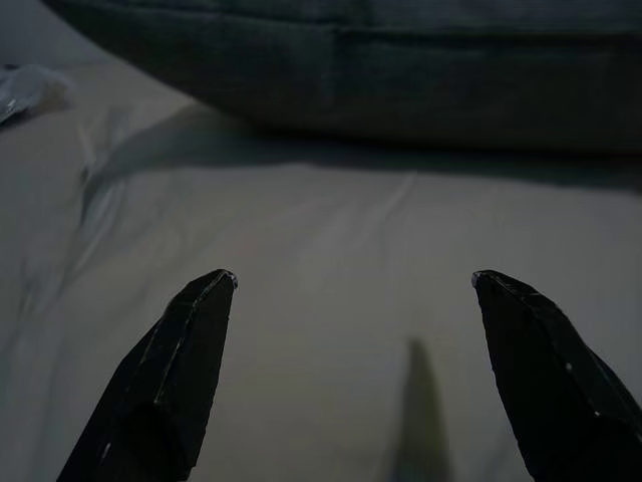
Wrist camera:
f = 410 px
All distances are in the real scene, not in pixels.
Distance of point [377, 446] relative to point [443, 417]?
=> 25 millimeters
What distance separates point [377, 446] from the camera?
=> 132 millimeters
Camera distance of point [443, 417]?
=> 138 millimeters
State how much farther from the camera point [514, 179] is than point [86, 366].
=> 77 millimeters
